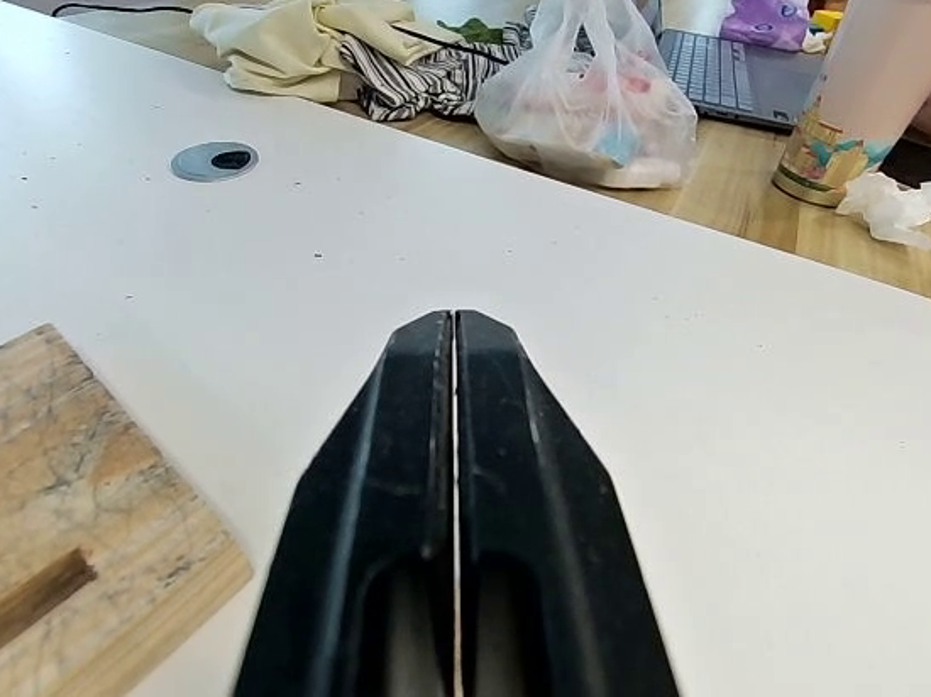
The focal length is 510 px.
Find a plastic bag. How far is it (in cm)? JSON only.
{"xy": [588, 117], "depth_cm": 41.0}
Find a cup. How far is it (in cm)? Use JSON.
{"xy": [911, 12], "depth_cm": 33.6}
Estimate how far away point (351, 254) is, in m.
0.317
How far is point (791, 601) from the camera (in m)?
0.180
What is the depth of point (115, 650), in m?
0.135
